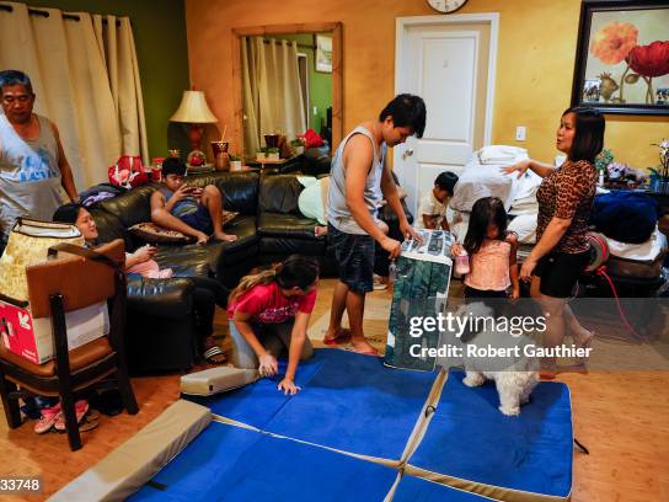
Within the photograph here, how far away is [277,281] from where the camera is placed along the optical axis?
2.42 metres

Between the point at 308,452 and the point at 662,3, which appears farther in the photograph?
the point at 662,3

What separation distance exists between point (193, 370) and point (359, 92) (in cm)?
319

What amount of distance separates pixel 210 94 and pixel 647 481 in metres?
5.01

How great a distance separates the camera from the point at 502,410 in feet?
7.34

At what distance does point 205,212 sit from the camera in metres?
3.93

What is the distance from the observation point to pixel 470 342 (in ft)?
8.18

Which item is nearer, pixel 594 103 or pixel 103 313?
pixel 103 313

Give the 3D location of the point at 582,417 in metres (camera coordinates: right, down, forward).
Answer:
(1.14, 0.77, 2.52)

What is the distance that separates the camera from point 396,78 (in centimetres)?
488

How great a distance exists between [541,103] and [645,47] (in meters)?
0.81

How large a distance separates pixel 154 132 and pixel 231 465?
159 inches

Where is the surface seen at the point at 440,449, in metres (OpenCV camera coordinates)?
(0.39, 0.74, 2.02)

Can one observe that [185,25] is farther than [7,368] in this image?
Yes

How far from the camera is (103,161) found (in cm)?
456

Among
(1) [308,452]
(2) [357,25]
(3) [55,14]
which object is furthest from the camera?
(2) [357,25]

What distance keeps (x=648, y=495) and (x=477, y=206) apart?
1335mm

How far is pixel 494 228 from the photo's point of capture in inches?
101

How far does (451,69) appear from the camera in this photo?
188 inches

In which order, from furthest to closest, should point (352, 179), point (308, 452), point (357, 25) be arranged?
point (357, 25) → point (352, 179) → point (308, 452)

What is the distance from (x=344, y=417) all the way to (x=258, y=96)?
4.35 m

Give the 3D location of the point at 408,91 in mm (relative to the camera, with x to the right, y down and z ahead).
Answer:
(673, -1442, 4924)

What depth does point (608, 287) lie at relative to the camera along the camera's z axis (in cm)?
343
